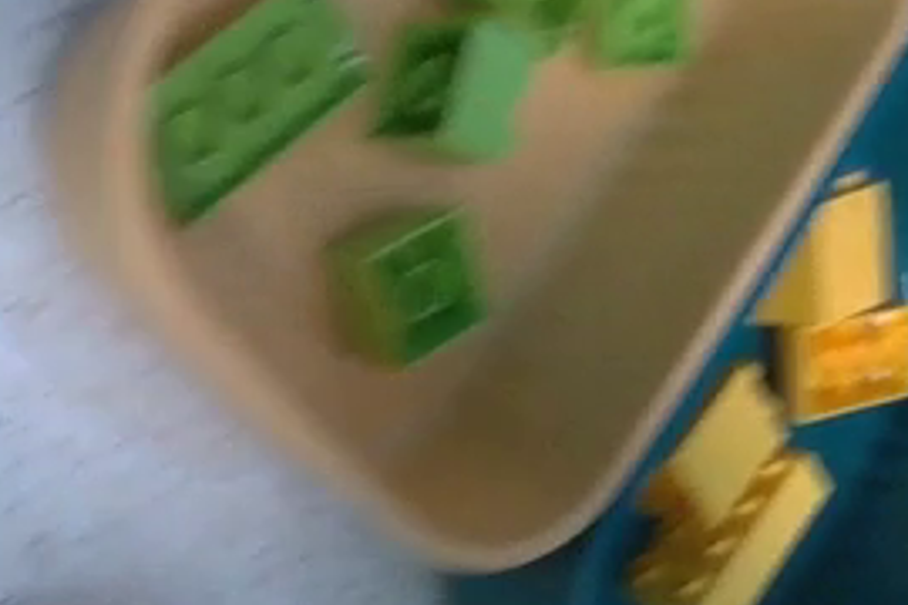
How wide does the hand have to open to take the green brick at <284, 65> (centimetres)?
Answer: Around 3.1 cm across.
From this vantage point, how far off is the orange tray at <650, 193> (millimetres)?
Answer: Estimated at 370 mm.
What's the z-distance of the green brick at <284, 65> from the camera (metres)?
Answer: Estimated at 0.312 m.
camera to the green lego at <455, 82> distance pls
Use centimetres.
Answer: About 31.2 cm.
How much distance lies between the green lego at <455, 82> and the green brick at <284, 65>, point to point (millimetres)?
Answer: roughly 41 mm
